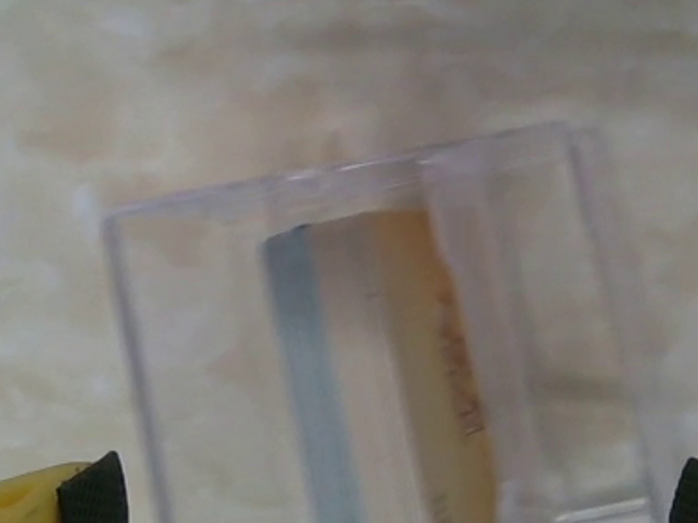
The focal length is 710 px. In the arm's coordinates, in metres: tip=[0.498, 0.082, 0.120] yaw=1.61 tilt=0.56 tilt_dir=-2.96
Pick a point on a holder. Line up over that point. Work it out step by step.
Holder: at (538, 332)
Where the gripper would land: (413, 438)
Gap right in the picture ≈ 0.032 m
Gap up in the picture ≈ 0.017 m
Picture right, in the arm's axes = (cos(yaw), sin(yaw)) = (cos(1.61), sin(1.61)) = (-0.039, 0.999)
Picture up, in the arm's axes = (-sin(yaw), cos(yaw)) = (-0.999, -0.039)
Move = gap right × picture right + gap up × picture up = 0.032 × (-0.039, 0.999) + 0.017 × (-0.999, -0.039) = (-0.018, 0.031) m
Target = tip + move = (0.498, 0.082) + (-0.018, 0.031) = (0.480, 0.113) m
Length of the move = √((-0.018)² + 0.031²) = 0.036 m
Lined up already (within 0.02 m)? 0.036 ≥ 0.02, so no
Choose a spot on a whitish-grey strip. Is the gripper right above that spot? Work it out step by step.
Whitish-grey strip: at (329, 455)
Where the gripper would land: (413, 438)
Gap right in the picture ≈ -0.016 m
Gap up in the picture ≈ -0.003 m
Picture right, in the arm's axes = (cos(yaw), sin(yaw)) = (cos(1.61), sin(1.61)) = (-0.039, 0.999)
Picture up, in the arm's axes = (-sin(yaw), cos(yaw)) = (-0.999, -0.039)
Move = gap right × picture right + gap up × picture up = -0.016 × (-0.039, 0.999) + (-0.003) × (-0.999, -0.039) = (0.004, -0.016) m
Target = tip + move = (0.498, 0.082) + (0.004, -0.016) = (0.502, 0.066) m
Length of the move = √(0.004² + (-0.016)²) = 0.016 m
Lined up (within 0.02 m)? 0.016 < 0.02, so yes
